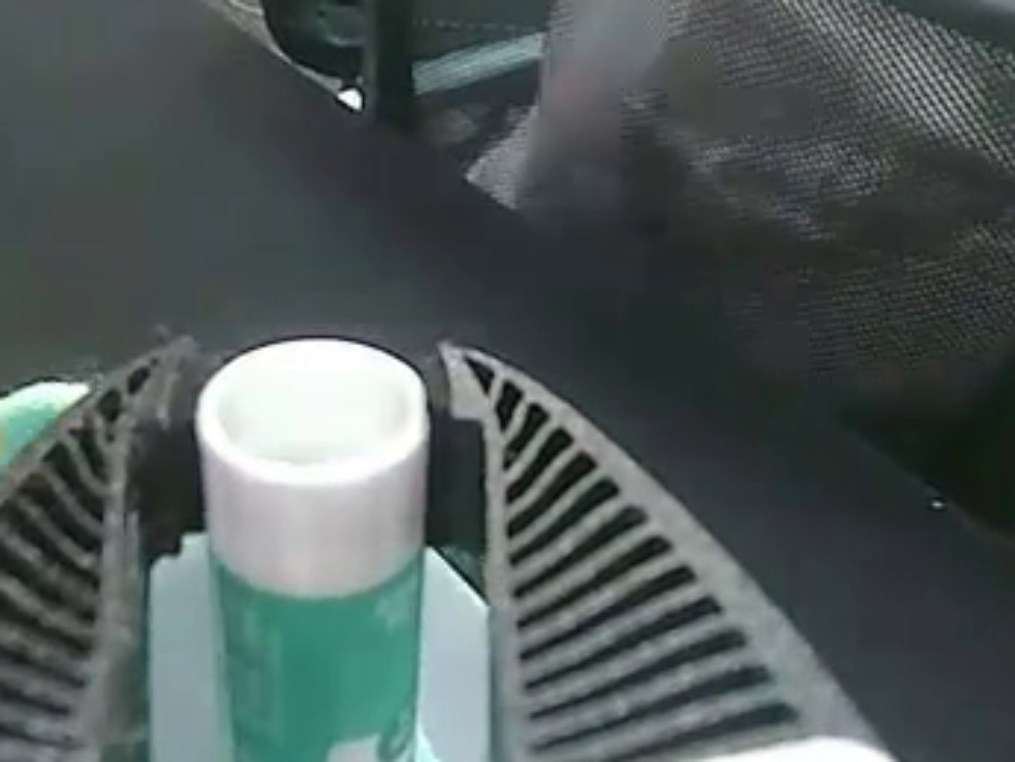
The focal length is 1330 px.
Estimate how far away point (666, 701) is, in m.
0.089
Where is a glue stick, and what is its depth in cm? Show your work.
Pixel: (319, 704)
Edge pixels: (216, 636), (419, 636)
Size in the image = 419 - 216 = 203 px
Actual size ~ 2.0 cm
Depth = focal length * actual size / size in the image = 1330 * 2.0 / 203 = 13.1 cm
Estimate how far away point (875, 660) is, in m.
0.407
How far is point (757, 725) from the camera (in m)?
0.088
